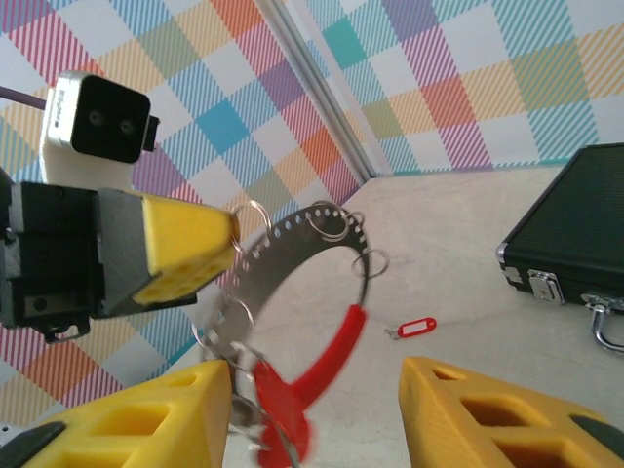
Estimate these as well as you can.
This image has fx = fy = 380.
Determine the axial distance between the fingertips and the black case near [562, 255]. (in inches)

9.5 in

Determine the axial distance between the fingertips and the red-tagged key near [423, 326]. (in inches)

11.8 in

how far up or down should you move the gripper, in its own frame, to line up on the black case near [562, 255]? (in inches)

Down 4.0 in

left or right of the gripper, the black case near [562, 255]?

Right

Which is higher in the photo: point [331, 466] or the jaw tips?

The jaw tips

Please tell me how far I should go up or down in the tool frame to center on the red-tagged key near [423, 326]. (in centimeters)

Down 23.1 cm

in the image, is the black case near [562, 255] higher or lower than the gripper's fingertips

Higher

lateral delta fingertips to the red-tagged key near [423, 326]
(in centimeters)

Right 13.8 cm

